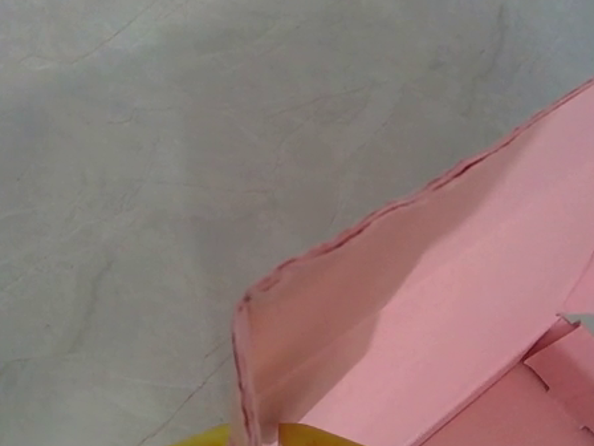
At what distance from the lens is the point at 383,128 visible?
0.276 meters

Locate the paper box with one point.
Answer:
(467, 267)

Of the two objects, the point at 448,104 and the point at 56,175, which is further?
the point at 448,104

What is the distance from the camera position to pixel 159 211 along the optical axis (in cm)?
22.5

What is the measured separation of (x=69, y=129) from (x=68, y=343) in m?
0.096

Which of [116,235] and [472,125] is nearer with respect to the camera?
[116,235]

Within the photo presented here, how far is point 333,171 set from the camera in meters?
0.257

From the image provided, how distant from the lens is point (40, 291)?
0.652 feet

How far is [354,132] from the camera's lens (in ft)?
0.884

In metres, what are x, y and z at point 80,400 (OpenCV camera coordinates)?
(-0.082, 0.067, 0.187)

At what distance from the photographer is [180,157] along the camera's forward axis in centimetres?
23.9

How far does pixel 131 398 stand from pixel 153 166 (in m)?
0.101

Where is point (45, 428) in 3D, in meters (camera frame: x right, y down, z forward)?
(-0.092, 0.075, 0.180)

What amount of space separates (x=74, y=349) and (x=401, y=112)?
19.8 cm

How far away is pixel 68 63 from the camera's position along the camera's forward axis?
0.243 meters

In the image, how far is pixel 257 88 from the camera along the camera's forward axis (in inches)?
10.44

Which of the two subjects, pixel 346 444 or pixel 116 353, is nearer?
pixel 346 444

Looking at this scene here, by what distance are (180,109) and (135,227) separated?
0.212 ft
